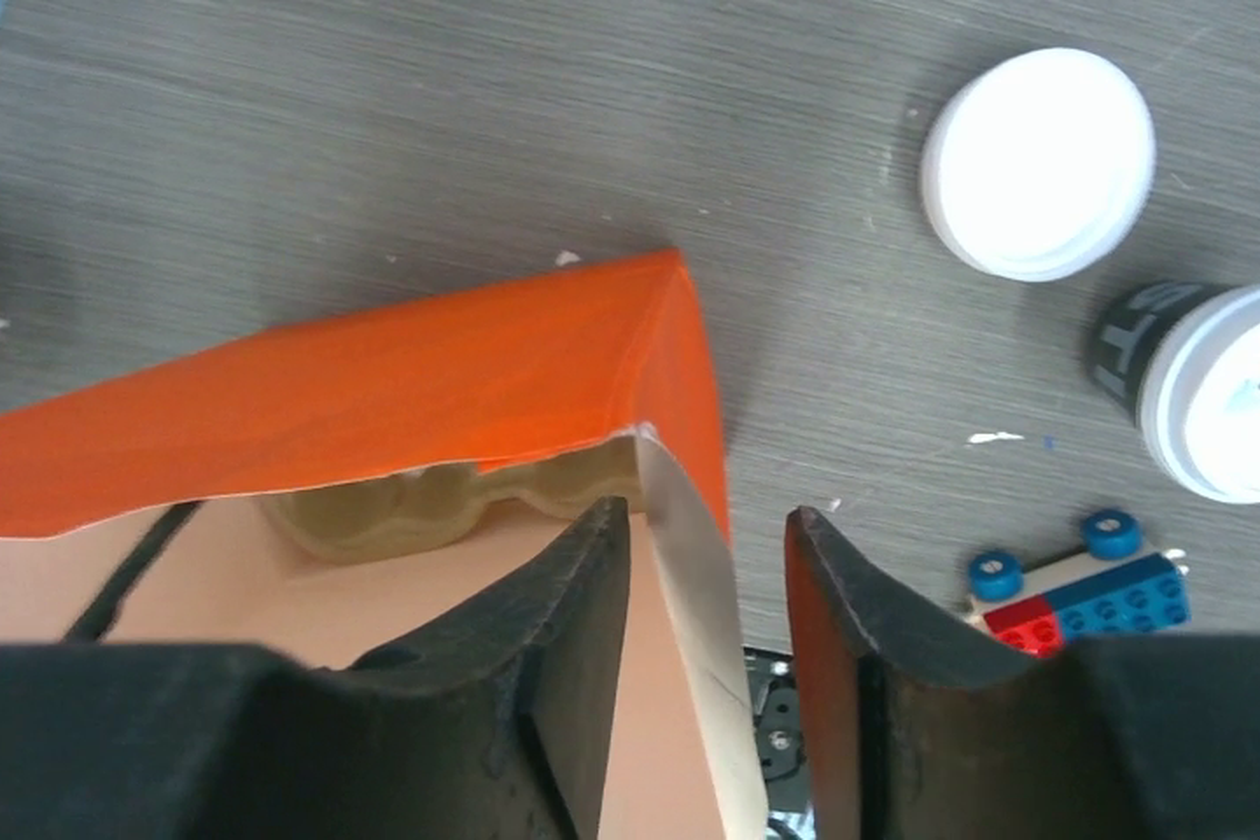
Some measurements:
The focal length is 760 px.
Q1. i wonder if the round white plastic lid at (1036, 167) is wider than 50 millimeters
Format: JSON
A1. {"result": true}

Q2. i need the depth for the round white plastic lid at (1036, 167)
Measure in mm. Format: JSON
A2. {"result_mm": 322}

